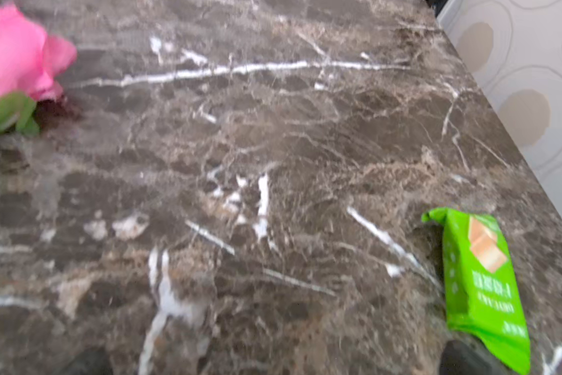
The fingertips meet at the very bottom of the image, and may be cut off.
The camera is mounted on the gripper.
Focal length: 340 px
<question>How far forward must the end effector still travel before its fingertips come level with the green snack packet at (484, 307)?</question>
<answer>6.1 cm from the fingertips.</answer>
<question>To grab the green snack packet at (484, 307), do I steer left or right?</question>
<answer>right</answer>
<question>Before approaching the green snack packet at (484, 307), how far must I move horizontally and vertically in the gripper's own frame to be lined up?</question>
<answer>Move the gripper 10.5 cm to the right and 4.6 cm down.</answer>
